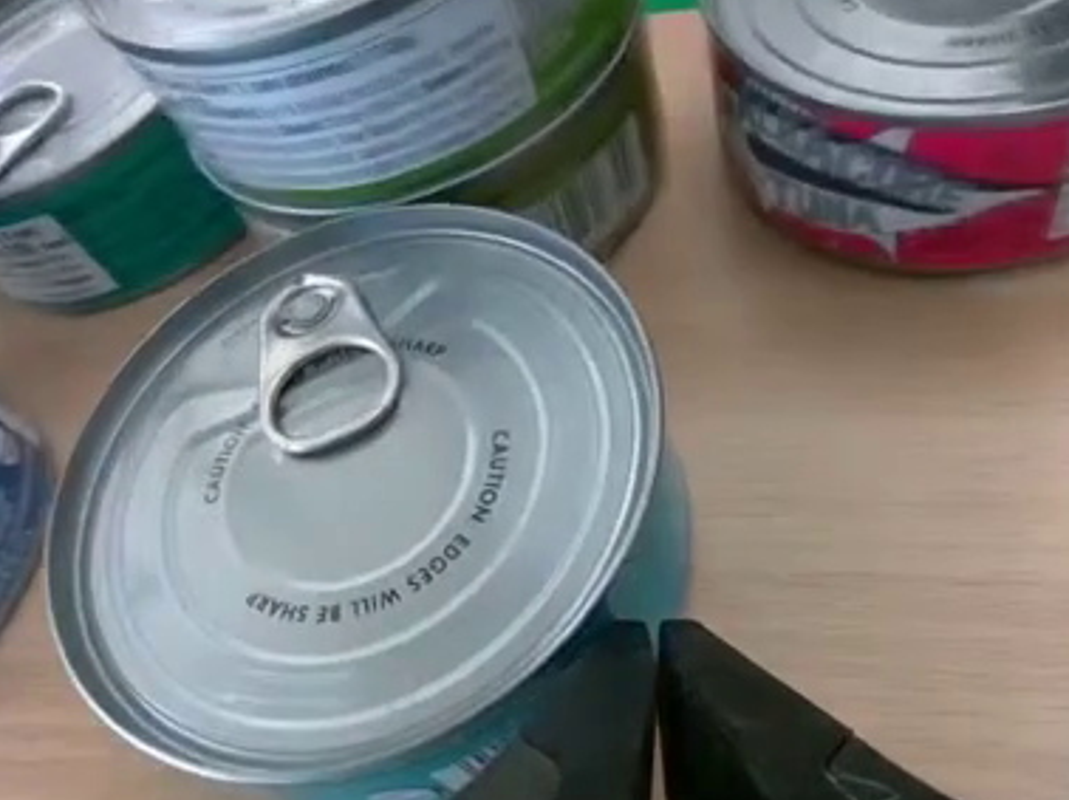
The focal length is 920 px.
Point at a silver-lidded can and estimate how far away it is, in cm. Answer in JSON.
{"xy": [354, 510], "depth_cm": 11.5}
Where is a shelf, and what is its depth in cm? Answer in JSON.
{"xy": [1016, 546], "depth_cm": 12.6}
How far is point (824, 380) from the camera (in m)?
0.146
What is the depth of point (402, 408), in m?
0.120
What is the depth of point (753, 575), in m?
0.133
